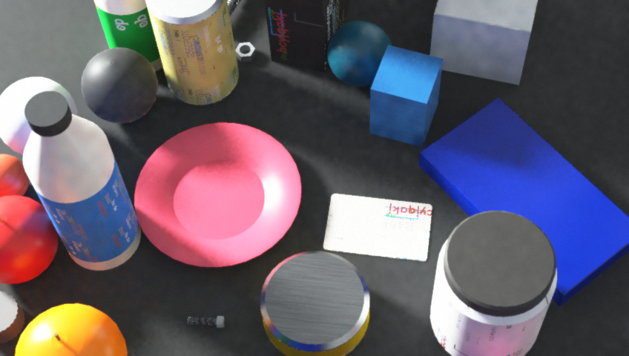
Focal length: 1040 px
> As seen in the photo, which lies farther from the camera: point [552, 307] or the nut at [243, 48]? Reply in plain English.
Between point [552, 307] and the nut at [243, 48], the greater distance from the camera belongs to the nut at [243, 48].
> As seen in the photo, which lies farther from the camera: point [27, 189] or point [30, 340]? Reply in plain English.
Between point [27, 189] and point [30, 340], the greater distance from the camera belongs to point [27, 189].
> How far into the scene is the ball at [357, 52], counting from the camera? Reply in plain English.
Looking through the camera, the ball at [357, 52] is about 899 millimetres away.
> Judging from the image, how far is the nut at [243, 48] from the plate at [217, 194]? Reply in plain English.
A straight line from the nut at [243, 48] to the plate at [217, 194] would be 159 millimetres long.
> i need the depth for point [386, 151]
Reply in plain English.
The photo places point [386, 151] at a depth of 908 millimetres.
